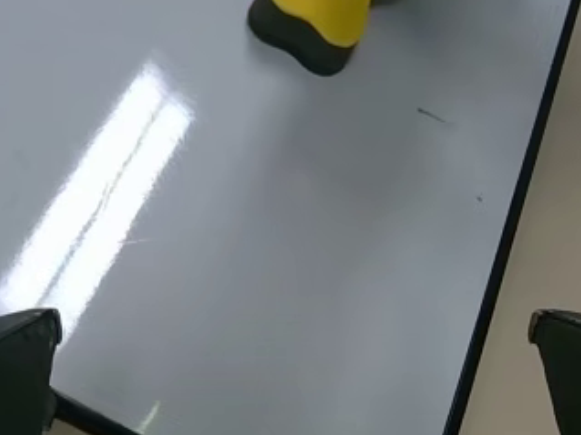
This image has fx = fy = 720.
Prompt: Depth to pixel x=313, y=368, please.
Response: About 189 mm.

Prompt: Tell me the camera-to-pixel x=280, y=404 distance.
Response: About 182 mm.

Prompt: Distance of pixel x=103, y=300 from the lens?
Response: About 175 mm.

